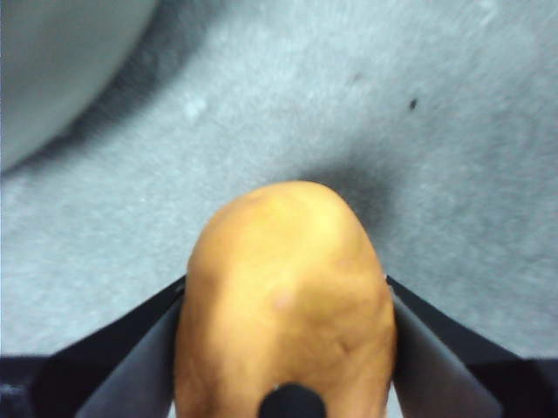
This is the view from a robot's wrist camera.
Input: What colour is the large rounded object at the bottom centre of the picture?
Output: Orange-brown
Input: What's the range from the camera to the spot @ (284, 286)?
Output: 8.3 centimetres
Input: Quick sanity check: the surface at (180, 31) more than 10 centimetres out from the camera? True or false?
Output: true
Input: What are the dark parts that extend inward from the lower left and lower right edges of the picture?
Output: They appear to be the fingers of the gripper.
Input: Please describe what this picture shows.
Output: A smooth, rounded orange object with a dark notch sits between dark gripper fingers above a speckled grey surface, with part of a pale, curved object in the upper left corner.
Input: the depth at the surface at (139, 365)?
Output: 8.7 centimetres
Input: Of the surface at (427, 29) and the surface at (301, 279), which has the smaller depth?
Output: the surface at (301, 279)
